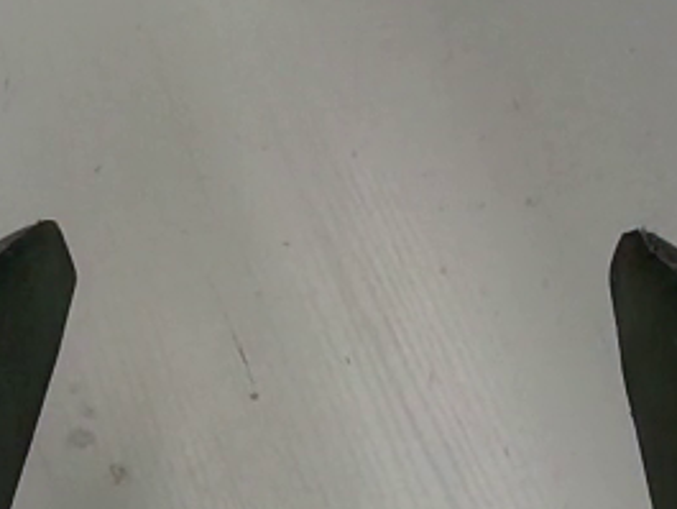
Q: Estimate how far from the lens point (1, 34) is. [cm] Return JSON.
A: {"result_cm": 33.2}
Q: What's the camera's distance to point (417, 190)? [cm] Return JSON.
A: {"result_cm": 37.1}
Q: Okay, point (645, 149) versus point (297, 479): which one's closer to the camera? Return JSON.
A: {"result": "point (297, 479)"}
